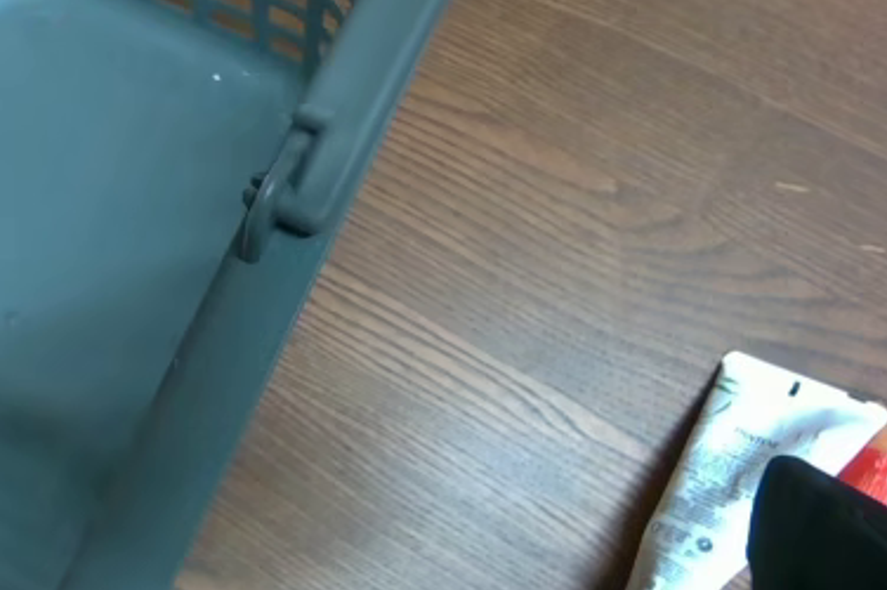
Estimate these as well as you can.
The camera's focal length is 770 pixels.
Measure the sideways offset of the basket located at (1, 38) from the jaws. Give it in centimetres.
18.8 cm to the left
Give me the range from the camera to the basket located at (1, 38). Give it in centimetres.
42.3 cm
